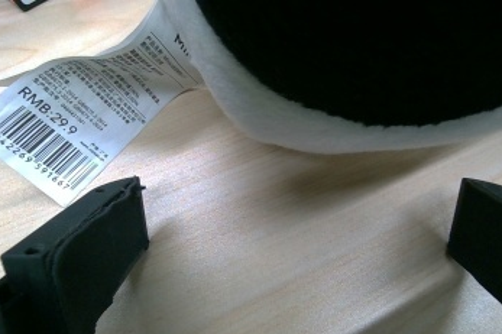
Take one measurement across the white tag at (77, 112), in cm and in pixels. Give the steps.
Real size: about 6.6 cm
Edges: (12, 167), (174, 31)
Apparent size = sqrt((174 - 12)^2 + (167 - 31)^2) = 212 px
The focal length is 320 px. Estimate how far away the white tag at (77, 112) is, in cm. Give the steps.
Distance from the camera = focal length * real size / apparent size = 320 * 6.6 / 212 = 10.0 cm
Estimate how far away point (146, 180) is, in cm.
10.7
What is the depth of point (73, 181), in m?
0.105
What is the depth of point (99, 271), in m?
0.065
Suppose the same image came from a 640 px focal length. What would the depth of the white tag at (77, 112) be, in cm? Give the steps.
Distance from the camera = focal length * real size / apparent size = 640 * 6.6 / 212 = 19.9 cm
